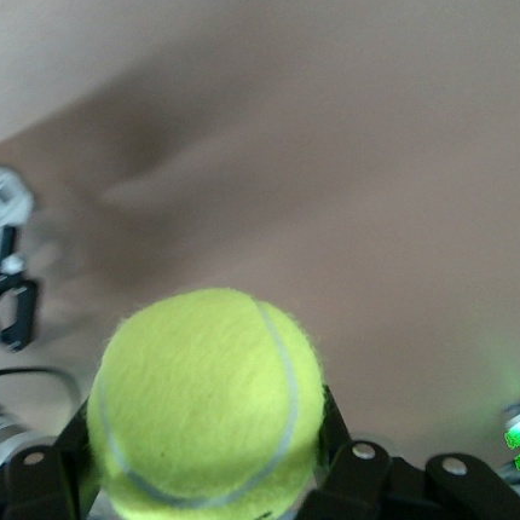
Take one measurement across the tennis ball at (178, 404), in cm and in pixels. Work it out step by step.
Physical span ≈ 6.6 cm
Opposite edges: (87, 404), (323, 404)
Apparent span = 323 − 87 = 236 px
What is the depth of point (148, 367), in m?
0.123
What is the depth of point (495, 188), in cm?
39.2
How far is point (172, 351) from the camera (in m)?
0.125
